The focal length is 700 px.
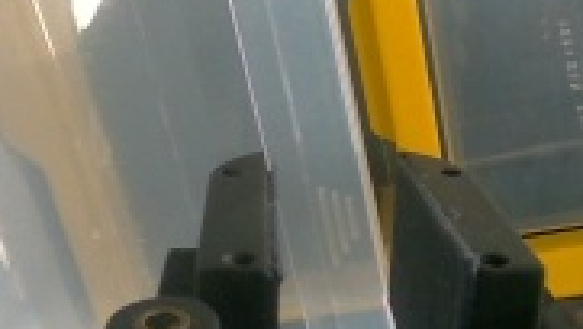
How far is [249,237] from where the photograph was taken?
8.3cm

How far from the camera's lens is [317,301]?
107mm

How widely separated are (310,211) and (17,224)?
0.278 ft

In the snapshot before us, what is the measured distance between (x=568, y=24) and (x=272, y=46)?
4.95 inches

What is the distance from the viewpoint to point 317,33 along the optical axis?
0.094 meters

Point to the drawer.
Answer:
(75, 104)

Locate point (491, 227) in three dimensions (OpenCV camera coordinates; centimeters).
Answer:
(2.4, 0.7, 8.4)

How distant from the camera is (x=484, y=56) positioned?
0.636 feet

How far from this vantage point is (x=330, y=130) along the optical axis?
0.097 m

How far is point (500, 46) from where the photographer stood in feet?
0.633

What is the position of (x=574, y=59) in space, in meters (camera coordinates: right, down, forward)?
(0.077, -0.028, 0.194)

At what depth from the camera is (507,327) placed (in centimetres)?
7.6

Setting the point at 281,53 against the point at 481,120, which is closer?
the point at 281,53

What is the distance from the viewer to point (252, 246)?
8.1 centimetres

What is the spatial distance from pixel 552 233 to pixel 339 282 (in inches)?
4.89

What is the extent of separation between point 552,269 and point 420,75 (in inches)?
2.71
